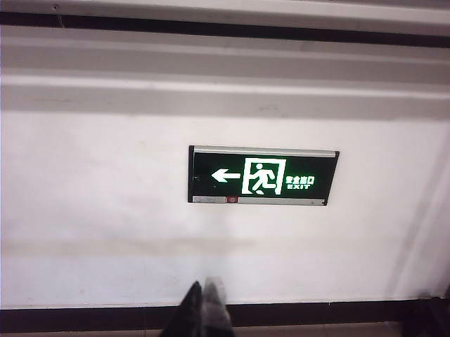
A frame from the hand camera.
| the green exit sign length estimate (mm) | 372 |
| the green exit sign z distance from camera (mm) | 810 |
